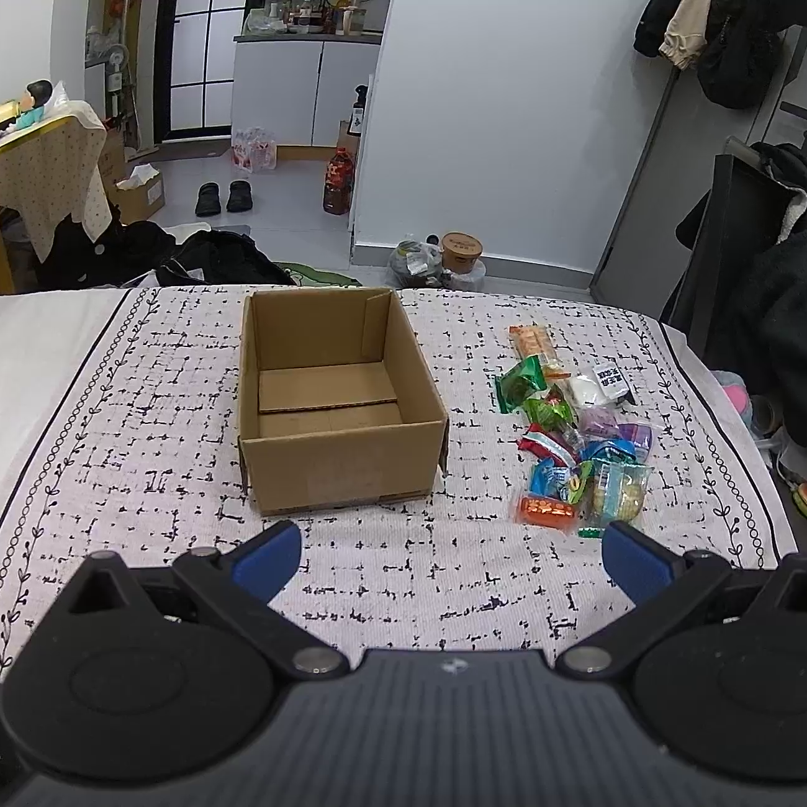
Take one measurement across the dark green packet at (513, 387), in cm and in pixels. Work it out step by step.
Actual span ≈ 5.6 cm
Edges: (497, 397), (542, 371)
Apparent span = √((542 - 497)² + (397 - 371)²) = 52 px
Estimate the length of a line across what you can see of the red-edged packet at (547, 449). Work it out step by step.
Actual span ≈ 5.9 cm
Edges: (524, 434), (572, 466)
Apparent span = √((572 - 524)² + (466 - 434)²) = 58 px
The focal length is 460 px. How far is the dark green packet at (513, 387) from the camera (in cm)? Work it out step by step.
Depth = focal length · actual span / apparent span = 460 · 5.6 / 52 = 49.5 cm
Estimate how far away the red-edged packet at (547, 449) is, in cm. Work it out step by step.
Depth = focal length · actual span / apparent span = 460 · 5.9 / 58 = 46.8 cm
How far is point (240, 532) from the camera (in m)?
0.337
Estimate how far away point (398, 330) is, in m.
0.441
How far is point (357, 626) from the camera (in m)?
0.304
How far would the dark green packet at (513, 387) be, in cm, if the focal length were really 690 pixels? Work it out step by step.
Depth = focal length · actual span / apparent span = 690 · 5.6 / 52 = 74.3 cm
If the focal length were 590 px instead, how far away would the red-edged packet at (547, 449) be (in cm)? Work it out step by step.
Depth = focal length · actual span / apparent span = 590 · 5.9 / 58 = 60.0 cm
